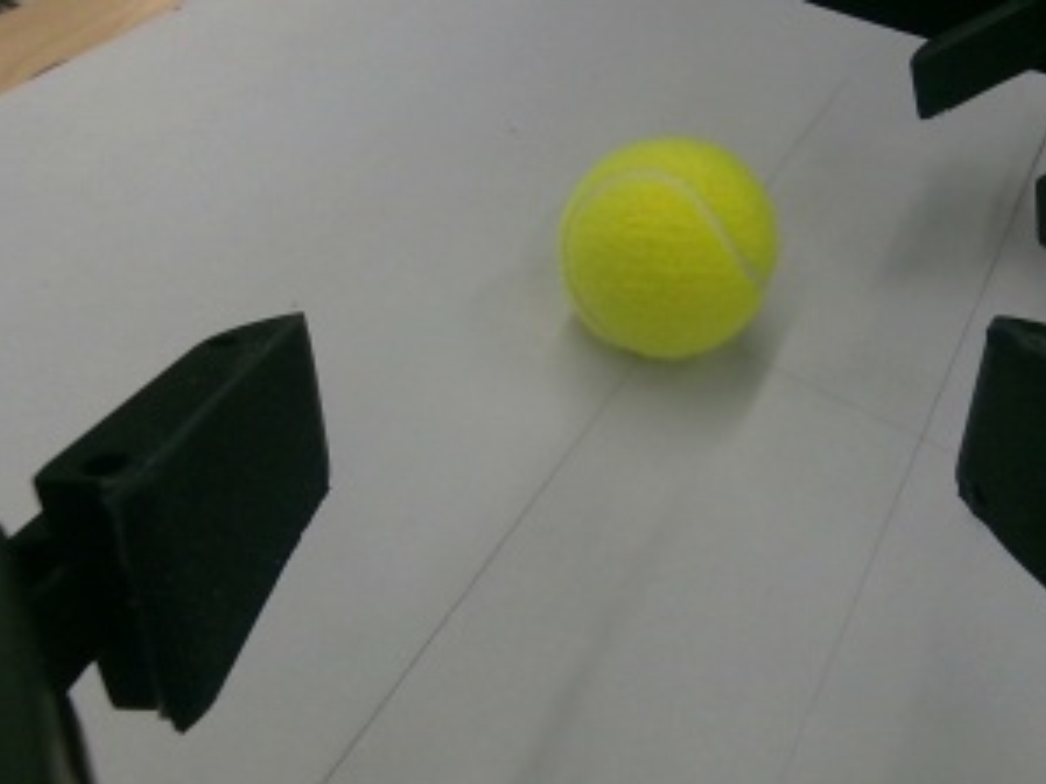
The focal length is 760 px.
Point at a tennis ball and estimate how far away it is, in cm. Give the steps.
Pixel: (669, 239)
Edge pixels: (631, 351), (701, 142)
Size in the image = √((701 - 631)² + (351 - 142)²) = 220 px
Real size ≈ 6.4 cm
Distance = focal length × real size / size in the image = 760 × 6.4 / 220 = 22.1 cm
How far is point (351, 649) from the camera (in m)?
0.193
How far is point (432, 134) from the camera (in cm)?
32.2
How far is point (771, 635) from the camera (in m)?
0.203
